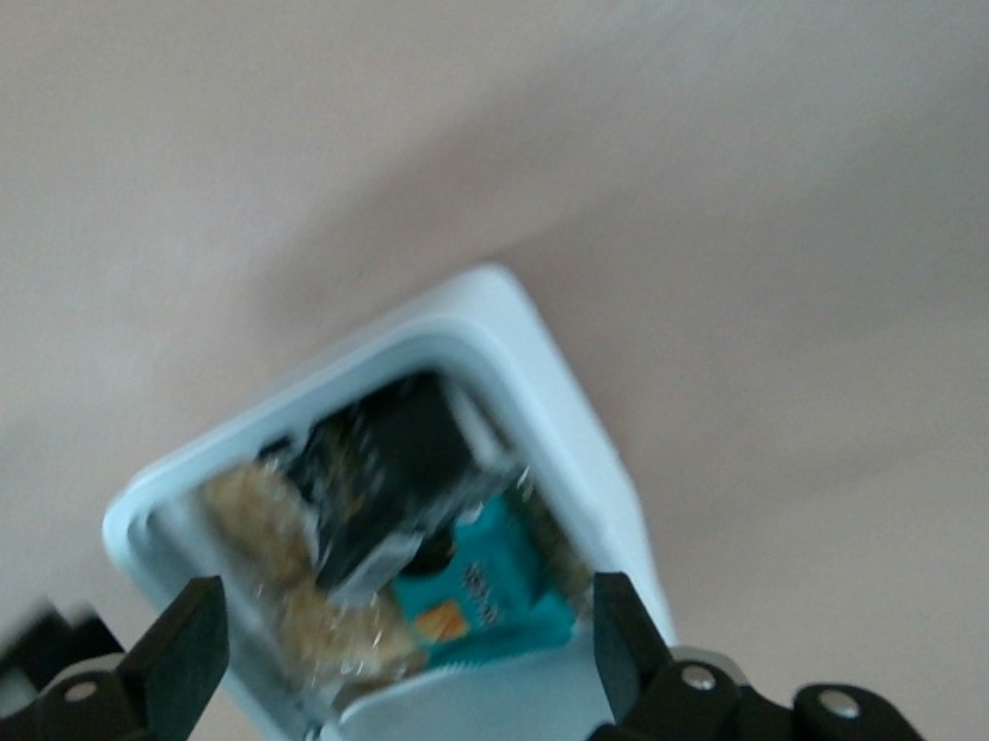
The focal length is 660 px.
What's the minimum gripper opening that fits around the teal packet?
5.2 cm.
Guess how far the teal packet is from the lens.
22.3 cm.
